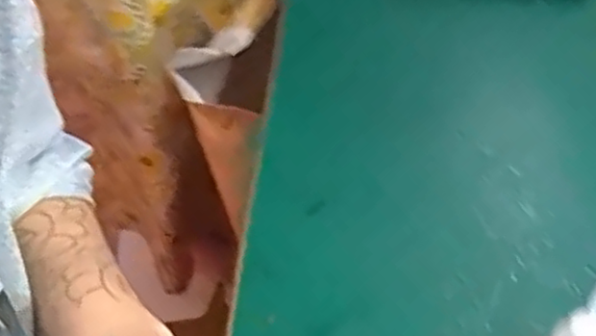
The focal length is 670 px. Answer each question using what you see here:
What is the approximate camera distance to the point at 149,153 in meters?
0.86

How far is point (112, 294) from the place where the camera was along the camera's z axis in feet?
1.08

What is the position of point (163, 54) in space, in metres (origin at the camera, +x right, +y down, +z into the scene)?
(-0.154, -0.132, 0.807)

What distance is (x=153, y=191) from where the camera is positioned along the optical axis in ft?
2.90

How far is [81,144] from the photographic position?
17.89 inches

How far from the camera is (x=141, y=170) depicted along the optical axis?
0.86 m

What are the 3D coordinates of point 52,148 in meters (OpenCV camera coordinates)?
(-0.147, -0.011, 0.425)

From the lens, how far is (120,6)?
0.72m

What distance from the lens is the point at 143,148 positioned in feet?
2.80

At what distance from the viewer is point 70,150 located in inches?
17.35

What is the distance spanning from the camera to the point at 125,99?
0.81 meters
